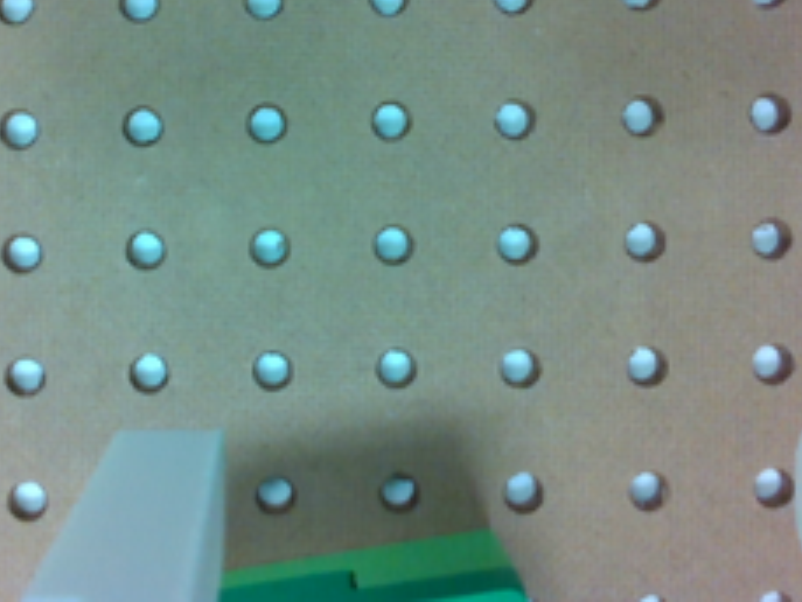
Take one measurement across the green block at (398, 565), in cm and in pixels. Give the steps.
Physical size ≈ 4.8 cm
Edge pixels: (264, 565), (509, 565)
Apparent size = 509 - 264 = 245 px
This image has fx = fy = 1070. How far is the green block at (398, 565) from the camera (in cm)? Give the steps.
Depth = focal length · physical size / apparent size = 1070 · 4.8 / 245 = 21.0 cm
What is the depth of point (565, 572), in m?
0.212
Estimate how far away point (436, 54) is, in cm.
21.0
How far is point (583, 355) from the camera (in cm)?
21.1
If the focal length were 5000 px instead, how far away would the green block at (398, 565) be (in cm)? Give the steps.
Depth = focal length · physical size / apparent size = 5000 · 4.8 / 245 = 98.0 cm
